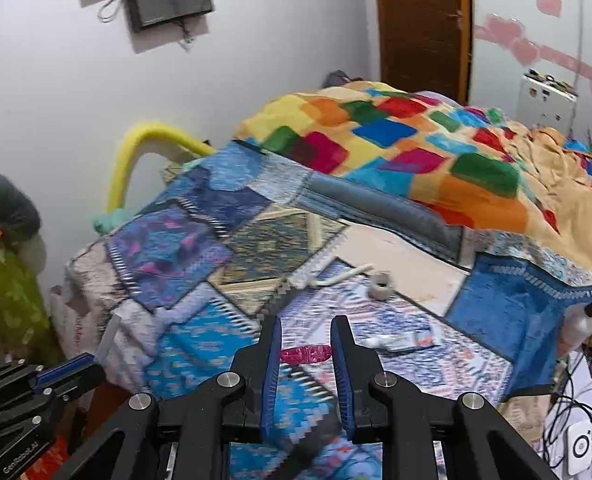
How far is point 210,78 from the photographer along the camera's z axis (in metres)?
1.260

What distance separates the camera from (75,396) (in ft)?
0.410

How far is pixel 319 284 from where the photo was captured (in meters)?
0.424

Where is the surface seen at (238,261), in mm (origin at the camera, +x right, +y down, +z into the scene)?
(-100, 37, 492)

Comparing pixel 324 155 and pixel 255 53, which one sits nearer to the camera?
pixel 324 155

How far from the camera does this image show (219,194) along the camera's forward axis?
66.5 cm

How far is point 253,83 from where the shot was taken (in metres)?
1.493

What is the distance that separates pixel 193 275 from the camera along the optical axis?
0.483 m

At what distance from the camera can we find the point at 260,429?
63 mm

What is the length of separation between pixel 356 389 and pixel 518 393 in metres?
0.358

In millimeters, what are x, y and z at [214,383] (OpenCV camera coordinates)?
(-24, 41, 74)

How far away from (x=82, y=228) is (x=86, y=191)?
16.1 centimetres

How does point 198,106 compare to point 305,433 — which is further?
point 198,106

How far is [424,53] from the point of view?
203.8cm

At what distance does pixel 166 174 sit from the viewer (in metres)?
1.283

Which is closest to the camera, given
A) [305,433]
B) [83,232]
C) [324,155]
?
[305,433]

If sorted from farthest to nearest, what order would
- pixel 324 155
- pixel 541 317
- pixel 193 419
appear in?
pixel 324 155 → pixel 541 317 → pixel 193 419

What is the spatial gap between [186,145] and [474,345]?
4.345 ft

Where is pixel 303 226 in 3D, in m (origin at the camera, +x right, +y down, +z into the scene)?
(0.014, -0.025, 0.531)

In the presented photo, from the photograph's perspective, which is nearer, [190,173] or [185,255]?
[185,255]

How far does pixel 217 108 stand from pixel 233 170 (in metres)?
0.814

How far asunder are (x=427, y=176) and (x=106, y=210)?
1236 millimetres

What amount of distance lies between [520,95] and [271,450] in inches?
73.84
